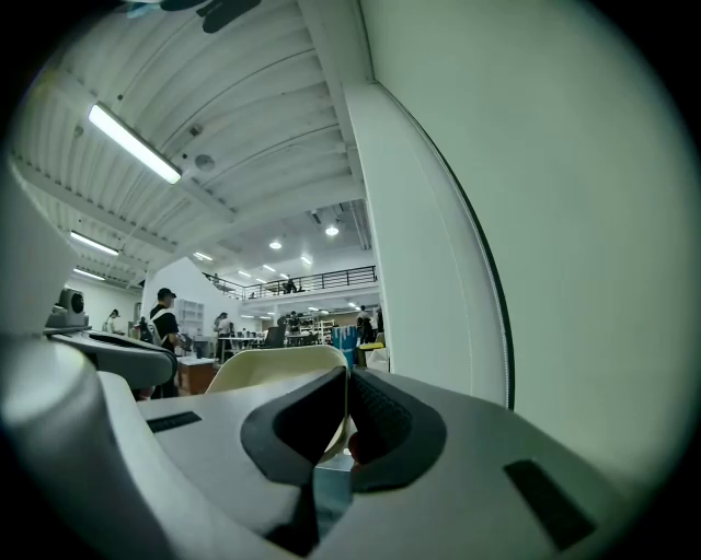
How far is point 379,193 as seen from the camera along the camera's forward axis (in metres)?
0.381

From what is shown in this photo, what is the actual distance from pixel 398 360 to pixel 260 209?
240.3 centimetres

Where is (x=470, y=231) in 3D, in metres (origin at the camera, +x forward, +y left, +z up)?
(0.308, -0.265, 0.111)

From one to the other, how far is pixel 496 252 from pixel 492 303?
0.101m

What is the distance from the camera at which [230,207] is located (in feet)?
6.352

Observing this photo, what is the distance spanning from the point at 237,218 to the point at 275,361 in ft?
8.620

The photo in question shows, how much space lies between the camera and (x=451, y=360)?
0.846ft

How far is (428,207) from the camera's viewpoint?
0.346m

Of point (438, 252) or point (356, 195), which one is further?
point (356, 195)

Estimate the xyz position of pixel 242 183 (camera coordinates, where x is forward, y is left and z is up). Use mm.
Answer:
(1630, 1332, 1210)

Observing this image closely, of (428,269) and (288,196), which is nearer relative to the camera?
(428,269)

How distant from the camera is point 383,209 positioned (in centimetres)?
36.6

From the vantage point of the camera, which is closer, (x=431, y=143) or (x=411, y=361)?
(x=411, y=361)

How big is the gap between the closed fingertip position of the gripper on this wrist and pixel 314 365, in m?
0.043

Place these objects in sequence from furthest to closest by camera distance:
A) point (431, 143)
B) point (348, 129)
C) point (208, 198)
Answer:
point (208, 198)
point (348, 129)
point (431, 143)

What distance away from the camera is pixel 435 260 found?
31.2 cm

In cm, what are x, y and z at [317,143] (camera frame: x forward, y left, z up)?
(138.7, 34.8, 142.2)

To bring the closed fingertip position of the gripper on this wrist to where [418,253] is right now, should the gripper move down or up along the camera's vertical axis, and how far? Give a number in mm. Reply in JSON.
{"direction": "up", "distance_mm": 111}

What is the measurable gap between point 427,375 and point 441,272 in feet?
0.653

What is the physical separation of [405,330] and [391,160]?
1.508ft

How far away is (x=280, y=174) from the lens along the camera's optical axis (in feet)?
5.441

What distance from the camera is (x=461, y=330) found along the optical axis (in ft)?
0.878

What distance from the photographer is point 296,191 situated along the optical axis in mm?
1907

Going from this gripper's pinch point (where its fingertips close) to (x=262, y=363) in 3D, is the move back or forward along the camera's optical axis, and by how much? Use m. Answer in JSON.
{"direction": "forward", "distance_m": 0.029}

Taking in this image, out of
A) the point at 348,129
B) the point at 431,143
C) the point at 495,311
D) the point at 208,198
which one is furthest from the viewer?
the point at 208,198

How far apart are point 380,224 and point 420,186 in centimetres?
15.7

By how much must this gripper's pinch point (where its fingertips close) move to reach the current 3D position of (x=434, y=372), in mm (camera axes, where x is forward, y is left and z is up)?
(152, -160, -114)
